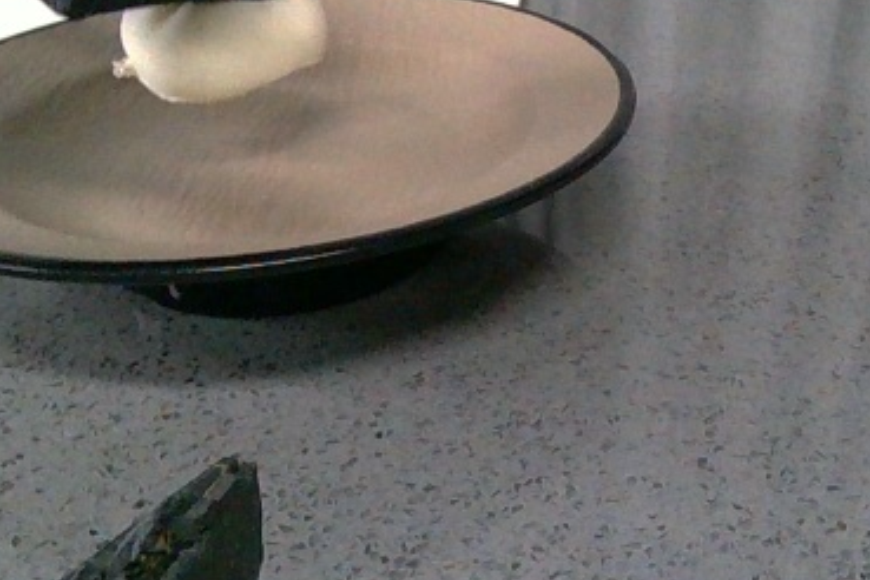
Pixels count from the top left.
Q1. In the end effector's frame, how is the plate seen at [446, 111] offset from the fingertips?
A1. 4.3 centimeters to the left / 4.5 centimeters down / 23.8 centimeters forward

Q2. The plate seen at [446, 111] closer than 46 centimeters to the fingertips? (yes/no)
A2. yes

